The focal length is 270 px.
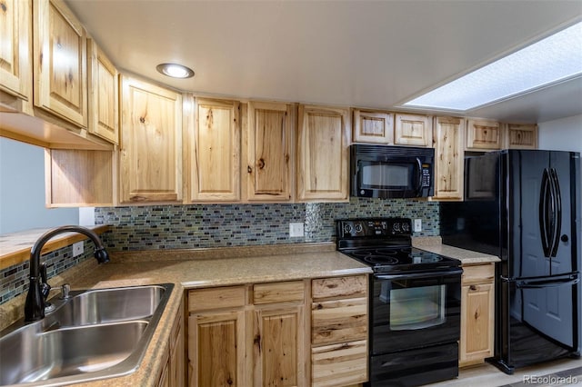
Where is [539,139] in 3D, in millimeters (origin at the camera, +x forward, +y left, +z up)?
(2662, -2455, 534)

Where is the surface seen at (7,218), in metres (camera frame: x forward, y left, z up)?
(1.70, 1.78, -0.16)

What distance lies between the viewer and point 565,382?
2049 millimetres

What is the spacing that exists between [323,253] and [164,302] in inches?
53.4

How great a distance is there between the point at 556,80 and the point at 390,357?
2.09 metres

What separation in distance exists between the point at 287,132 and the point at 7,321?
69.7 inches

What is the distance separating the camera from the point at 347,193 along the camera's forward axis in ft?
7.23

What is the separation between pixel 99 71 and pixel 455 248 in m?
2.94

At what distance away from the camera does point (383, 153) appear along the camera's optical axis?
85.4 inches

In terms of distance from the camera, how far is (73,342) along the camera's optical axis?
1126mm

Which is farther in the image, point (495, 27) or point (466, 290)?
point (466, 290)

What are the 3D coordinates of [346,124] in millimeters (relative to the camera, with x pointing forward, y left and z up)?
(2195, -455, 559)

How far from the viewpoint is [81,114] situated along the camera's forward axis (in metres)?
1.13

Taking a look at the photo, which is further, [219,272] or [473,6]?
[219,272]

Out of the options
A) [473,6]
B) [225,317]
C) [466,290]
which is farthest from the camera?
[466,290]

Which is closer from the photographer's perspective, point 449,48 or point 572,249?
point 449,48

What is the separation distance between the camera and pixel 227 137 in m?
1.95

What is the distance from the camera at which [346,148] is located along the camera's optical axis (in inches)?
86.6

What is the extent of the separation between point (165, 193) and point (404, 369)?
6.79 feet

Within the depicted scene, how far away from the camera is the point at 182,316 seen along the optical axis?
5.03 ft

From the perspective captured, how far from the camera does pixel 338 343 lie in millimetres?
1847

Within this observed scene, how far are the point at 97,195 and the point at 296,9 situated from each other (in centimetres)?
142

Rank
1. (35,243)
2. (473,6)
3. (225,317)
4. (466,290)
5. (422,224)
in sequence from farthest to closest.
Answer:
(422,224)
(466,290)
(225,317)
(35,243)
(473,6)
